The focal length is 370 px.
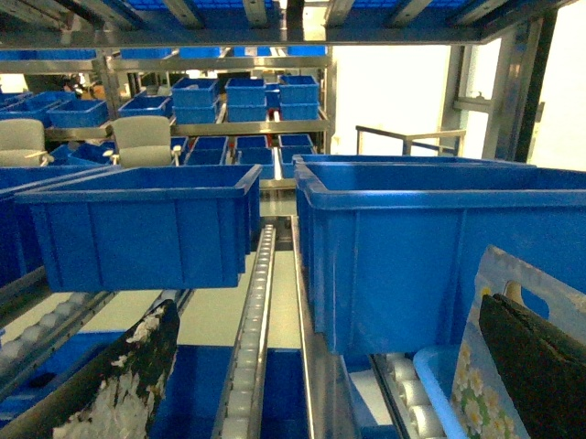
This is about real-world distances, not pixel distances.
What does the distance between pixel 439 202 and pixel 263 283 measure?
38.2 centimetres

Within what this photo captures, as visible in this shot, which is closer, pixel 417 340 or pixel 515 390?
pixel 515 390

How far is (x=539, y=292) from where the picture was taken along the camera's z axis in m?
0.229

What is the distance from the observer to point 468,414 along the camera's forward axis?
295 mm

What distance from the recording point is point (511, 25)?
76.3 centimetres

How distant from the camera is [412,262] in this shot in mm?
354

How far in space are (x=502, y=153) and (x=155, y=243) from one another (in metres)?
0.778

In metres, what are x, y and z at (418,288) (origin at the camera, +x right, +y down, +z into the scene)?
(0.116, 0.060, 0.363)

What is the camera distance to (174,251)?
59.3 cm

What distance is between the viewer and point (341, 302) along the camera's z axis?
1.184ft

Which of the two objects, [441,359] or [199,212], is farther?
[199,212]

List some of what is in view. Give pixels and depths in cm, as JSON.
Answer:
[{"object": "flower-printed bag", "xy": [476, 385], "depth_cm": 28.6}, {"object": "conveyor", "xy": [252, 347], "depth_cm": 45.2}]

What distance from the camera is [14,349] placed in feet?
1.487

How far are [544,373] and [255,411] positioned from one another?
32.8 centimetres

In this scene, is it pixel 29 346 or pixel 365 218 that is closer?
pixel 365 218

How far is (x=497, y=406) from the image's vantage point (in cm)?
25.7

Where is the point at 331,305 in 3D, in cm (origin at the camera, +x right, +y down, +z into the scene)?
(3.0, 7.7, 36.4)

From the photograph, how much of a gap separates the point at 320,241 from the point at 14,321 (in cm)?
53.7
